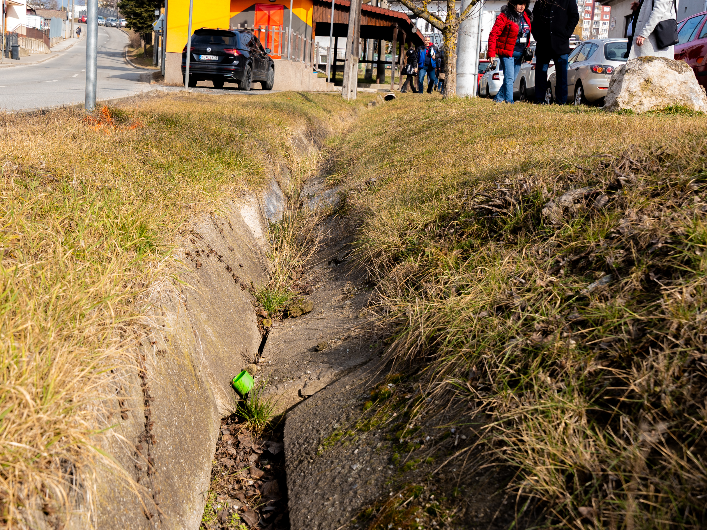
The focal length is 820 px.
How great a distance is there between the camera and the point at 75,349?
2662 mm

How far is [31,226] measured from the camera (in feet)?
11.6

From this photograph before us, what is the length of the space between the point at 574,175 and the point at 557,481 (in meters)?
2.45

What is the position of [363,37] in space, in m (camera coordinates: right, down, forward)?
(0.45, -11.55, 42.22)

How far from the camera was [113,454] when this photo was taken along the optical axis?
2.57 metres

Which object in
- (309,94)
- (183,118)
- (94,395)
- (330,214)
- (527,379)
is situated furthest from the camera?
(309,94)

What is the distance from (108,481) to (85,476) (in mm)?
177

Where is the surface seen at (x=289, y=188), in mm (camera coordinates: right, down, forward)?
(-706, -832, 8925)

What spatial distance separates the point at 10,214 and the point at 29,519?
6.31ft

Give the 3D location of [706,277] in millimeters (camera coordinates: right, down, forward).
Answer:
(1216, 43, 2999)

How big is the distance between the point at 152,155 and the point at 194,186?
70cm

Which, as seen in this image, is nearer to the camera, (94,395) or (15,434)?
(15,434)

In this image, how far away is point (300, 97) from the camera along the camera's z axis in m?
18.5

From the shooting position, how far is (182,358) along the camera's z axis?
3.65 m

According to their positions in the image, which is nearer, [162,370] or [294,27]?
[162,370]

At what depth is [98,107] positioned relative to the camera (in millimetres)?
8756

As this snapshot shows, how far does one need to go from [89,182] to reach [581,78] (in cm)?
1193

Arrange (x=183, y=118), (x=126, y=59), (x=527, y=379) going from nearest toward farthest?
(x=527, y=379) < (x=183, y=118) < (x=126, y=59)

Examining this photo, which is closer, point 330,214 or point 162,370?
point 162,370

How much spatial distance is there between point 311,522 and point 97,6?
23.1 feet

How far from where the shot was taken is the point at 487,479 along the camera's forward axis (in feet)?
9.26

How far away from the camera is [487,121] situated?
29.9 ft

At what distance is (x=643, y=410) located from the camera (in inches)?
105
